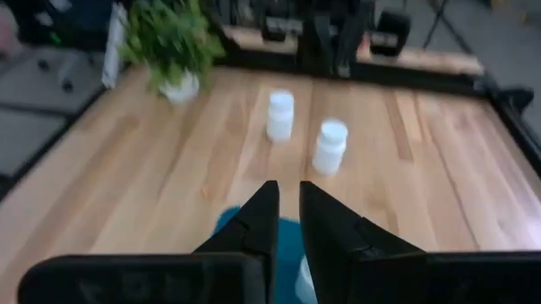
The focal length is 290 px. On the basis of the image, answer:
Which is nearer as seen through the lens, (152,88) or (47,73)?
(152,88)

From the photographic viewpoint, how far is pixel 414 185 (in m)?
0.416

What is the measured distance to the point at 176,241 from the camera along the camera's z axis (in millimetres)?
335

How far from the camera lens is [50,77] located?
6.552 feet

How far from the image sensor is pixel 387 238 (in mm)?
66

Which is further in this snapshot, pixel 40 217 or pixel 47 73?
pixel 47 73

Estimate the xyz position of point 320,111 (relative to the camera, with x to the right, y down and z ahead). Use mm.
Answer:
(89, -73, 522)

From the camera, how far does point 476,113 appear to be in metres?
0.544

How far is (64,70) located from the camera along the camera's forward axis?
6.665 feet

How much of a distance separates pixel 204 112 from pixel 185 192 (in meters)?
0.168

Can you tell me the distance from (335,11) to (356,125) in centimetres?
21.8

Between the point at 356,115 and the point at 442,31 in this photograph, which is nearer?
the point at 356,115

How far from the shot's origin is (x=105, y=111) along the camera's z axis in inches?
19.15

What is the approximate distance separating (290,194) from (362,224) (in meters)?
0.322

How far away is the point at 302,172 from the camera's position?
16.61 inches

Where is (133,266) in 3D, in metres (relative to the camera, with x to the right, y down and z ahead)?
(-0.016, 0.013, 0.034)

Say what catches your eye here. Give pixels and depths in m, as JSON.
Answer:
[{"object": "small green plant", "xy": [168, 37], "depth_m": 0.432}]

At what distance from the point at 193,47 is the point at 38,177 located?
28.2 centimetres
